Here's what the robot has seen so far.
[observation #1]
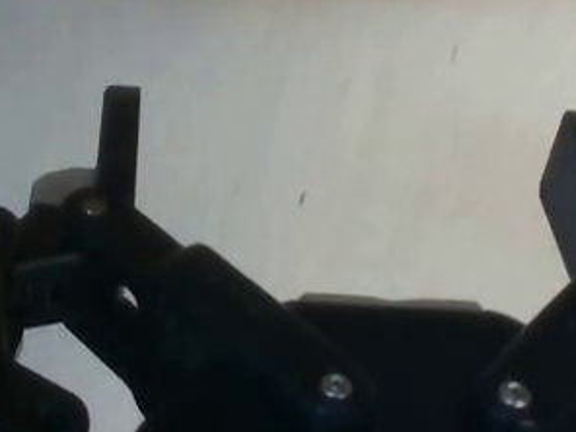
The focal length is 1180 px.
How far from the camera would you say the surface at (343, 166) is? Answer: Around 16.9 inches
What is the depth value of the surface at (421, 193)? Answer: Around 17.2 inches
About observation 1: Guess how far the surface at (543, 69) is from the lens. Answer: Around 16.6 inches
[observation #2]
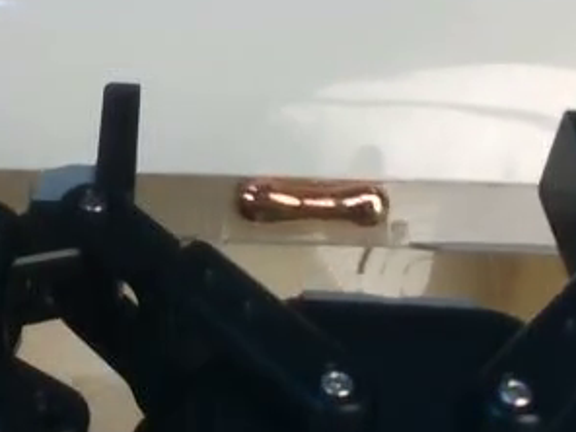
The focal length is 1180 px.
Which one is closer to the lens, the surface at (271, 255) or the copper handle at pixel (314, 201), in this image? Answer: The copper handle at pixel (314, 201)
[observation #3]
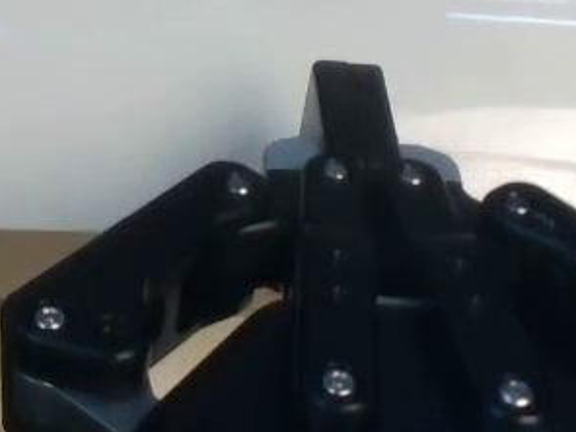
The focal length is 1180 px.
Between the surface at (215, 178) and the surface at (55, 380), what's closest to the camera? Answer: The surface at (55, 380)
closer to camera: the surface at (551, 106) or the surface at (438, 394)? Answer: The surface at (438, 394)
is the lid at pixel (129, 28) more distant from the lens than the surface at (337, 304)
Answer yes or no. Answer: Yes
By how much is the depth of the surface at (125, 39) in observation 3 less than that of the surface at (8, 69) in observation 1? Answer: 4.2 inches
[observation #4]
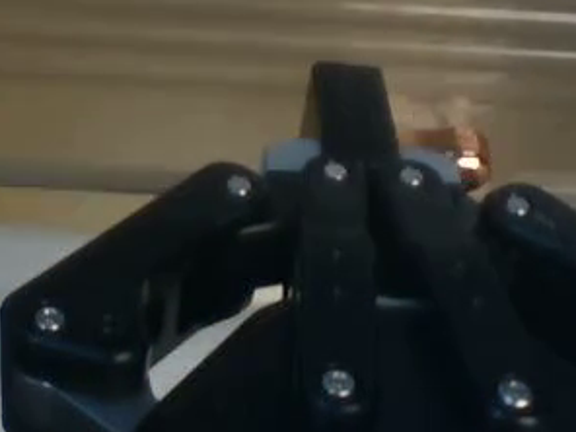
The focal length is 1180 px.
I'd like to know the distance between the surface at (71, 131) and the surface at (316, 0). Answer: Around 2.5 inches
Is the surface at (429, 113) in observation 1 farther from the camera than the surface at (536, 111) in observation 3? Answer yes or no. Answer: Yes
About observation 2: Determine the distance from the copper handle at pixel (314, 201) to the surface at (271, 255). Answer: Around 10.2 inches
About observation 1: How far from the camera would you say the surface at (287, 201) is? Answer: Around 17.0 inches
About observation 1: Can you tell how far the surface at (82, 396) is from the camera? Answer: Around 18.1 inches
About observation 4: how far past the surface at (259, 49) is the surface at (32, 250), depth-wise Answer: Around 4.3 inches
